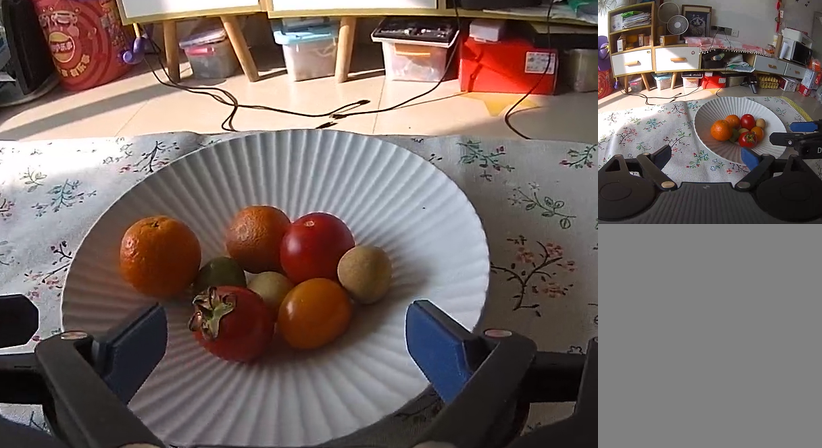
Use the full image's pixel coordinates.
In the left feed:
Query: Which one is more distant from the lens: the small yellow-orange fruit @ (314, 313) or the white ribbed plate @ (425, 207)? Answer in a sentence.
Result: Between the small yellow-orange fruit @ (314, 313) and the white ribbed plate @ (425, 207), the one lying at greater depth is the white ribbed plate.
